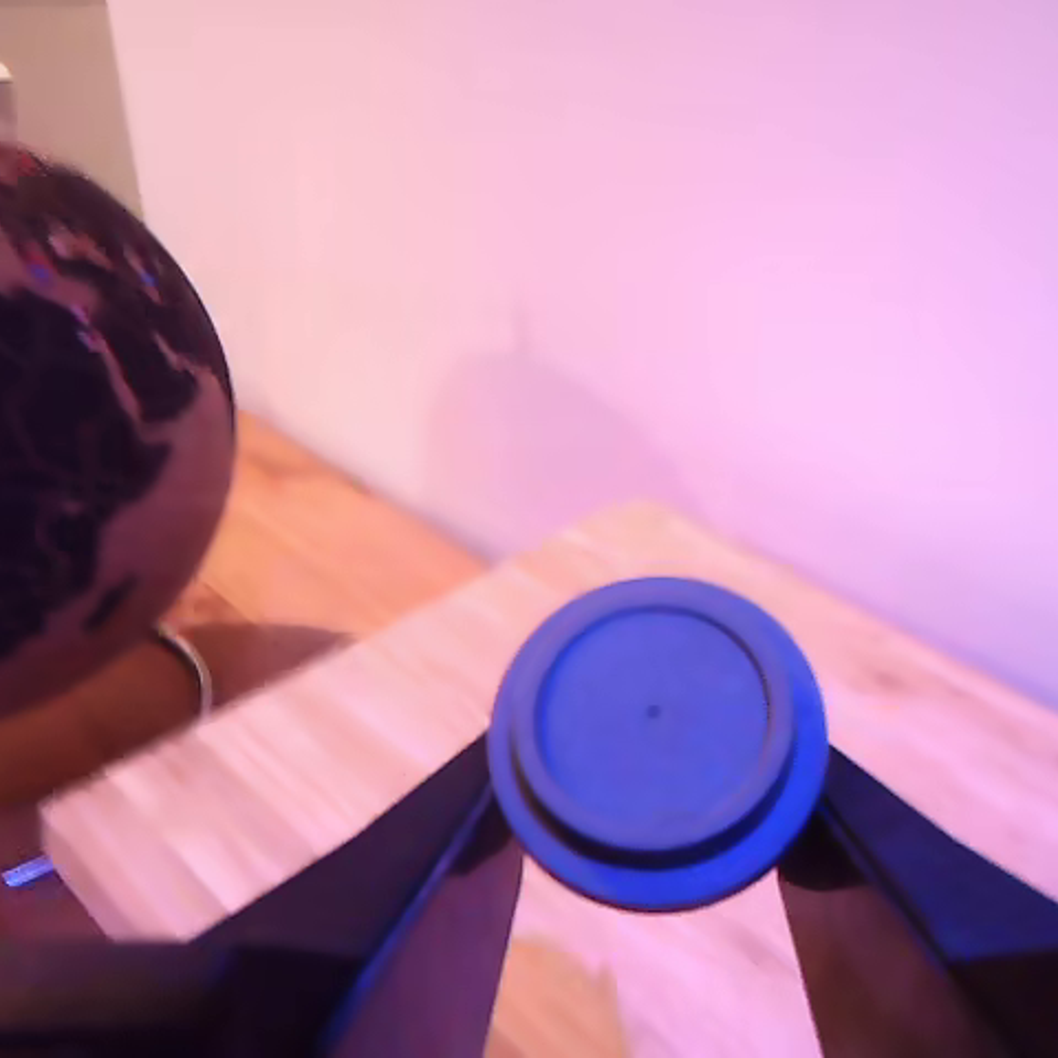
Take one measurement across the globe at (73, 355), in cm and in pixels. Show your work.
True span ≈ 20.1 cm
Edges: (73, 170), (73, 684)
Apparent span = 684 - 170 = 514 px
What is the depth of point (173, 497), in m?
0.397
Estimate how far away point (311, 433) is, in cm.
77.0
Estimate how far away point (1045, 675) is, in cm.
43.4
